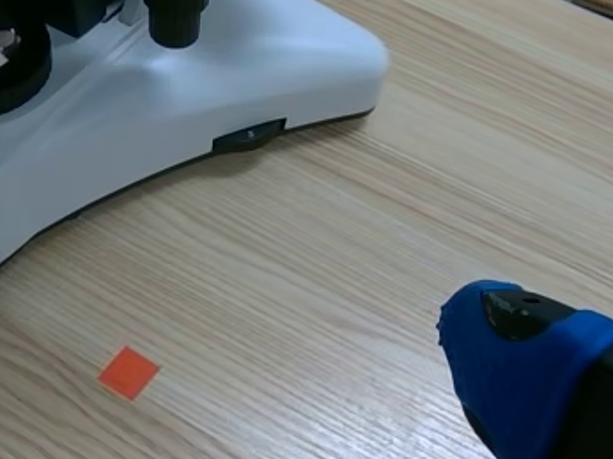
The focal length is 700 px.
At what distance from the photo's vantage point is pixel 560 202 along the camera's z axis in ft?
1.317

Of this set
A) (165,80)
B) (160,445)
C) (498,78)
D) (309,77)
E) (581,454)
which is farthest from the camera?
(498,78)

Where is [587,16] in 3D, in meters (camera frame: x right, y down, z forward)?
(0.192, -0.146, 0.511)

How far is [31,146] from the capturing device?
0.904 feet

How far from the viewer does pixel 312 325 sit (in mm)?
326

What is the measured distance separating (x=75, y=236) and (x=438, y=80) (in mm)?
242

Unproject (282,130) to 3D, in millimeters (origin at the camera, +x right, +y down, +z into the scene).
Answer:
(-14, -53, 379)

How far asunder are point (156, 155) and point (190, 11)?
0.241ft

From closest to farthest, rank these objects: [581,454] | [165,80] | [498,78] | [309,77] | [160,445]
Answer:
[581,454]
[160,445]
[165,80]
[309,77]
[498,78]

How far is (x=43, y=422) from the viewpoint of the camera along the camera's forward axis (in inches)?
10.79

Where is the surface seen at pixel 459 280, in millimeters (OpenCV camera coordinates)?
(76, 26, 357)

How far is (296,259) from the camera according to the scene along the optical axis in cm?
34.6

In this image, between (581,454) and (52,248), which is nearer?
(581,454)

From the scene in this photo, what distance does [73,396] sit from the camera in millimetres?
283

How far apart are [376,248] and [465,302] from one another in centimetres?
24.9

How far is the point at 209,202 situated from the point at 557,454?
0.278 meters

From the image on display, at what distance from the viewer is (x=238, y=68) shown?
0.344m

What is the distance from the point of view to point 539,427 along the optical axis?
9.5cm

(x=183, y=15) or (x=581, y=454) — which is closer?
(x=581, y=454)

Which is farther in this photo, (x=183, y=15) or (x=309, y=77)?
(x=309, y=77)

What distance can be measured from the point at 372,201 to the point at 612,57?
8.76 inches

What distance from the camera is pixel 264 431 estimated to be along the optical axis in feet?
0.955

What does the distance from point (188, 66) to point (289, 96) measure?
0.187ft
